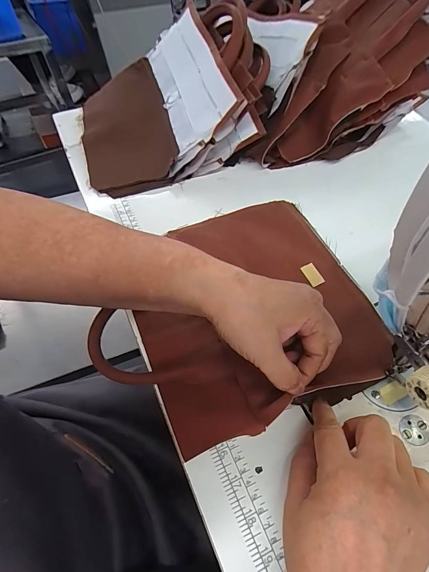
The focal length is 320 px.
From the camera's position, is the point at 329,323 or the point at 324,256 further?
the point at 324,256

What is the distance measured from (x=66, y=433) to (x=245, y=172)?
0.402 metres

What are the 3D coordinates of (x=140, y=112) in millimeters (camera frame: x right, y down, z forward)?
(-98, -238, 513)

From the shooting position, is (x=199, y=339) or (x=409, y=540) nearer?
(x=409, y=540)

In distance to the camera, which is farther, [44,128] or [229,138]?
[44,128]

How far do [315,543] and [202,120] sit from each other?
452 millimetres

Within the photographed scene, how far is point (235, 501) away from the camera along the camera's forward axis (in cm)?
21.3

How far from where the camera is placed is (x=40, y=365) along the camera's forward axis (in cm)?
62.9

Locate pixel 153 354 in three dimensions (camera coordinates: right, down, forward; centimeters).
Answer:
(-5.3, 6.6, 29.1)

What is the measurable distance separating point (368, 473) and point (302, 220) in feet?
0.953

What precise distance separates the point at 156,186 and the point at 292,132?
7.70 inches

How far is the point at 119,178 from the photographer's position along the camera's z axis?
44.8cm

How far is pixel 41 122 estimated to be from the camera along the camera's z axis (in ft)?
6.409

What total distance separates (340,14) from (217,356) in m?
0.522

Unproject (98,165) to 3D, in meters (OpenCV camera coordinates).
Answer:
(-0.148, -0.150, 0.473)

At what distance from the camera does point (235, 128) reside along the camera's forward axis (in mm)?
438

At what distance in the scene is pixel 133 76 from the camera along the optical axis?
0.562 meters

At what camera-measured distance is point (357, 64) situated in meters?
0.449

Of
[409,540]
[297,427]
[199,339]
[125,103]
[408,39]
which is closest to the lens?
[409,540]

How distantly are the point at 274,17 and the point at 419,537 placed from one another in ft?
2.127

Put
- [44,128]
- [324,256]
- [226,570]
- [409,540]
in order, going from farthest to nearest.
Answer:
[44,128] → [324,256] → [226,570] → [409,540]

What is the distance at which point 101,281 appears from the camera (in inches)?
9.78

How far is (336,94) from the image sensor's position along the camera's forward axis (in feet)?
1.472
